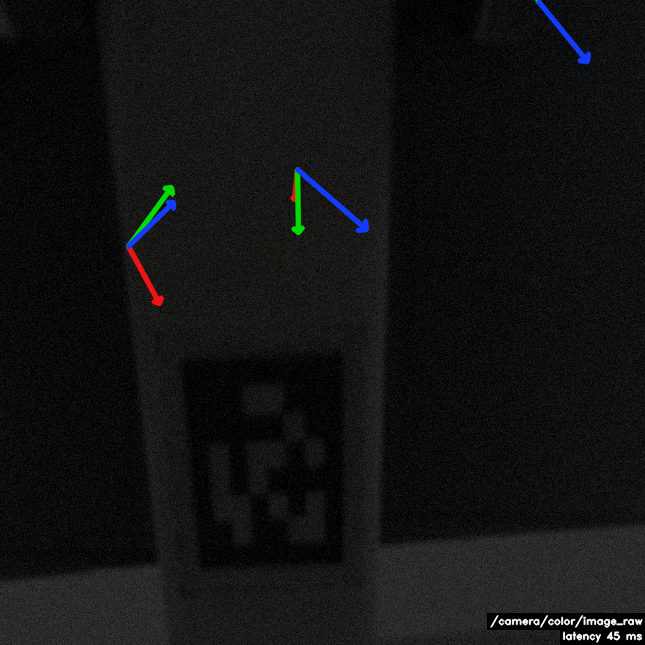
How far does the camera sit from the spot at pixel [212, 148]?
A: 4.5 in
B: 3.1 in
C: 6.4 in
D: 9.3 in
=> B
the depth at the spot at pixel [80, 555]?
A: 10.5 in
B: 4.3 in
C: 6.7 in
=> A
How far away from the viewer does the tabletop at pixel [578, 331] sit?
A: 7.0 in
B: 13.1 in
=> B
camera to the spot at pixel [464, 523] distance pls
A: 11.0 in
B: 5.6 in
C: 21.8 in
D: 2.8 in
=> A
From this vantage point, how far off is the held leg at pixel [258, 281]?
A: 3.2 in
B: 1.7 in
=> A
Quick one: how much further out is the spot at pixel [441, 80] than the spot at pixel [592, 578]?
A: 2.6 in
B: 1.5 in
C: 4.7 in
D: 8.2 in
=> D
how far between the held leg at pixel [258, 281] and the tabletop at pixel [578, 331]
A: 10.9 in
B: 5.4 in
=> A
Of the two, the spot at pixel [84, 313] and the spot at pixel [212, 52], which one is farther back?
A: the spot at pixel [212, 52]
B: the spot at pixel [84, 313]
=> B
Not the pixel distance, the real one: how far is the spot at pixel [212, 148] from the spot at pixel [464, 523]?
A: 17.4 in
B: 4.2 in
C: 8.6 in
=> C
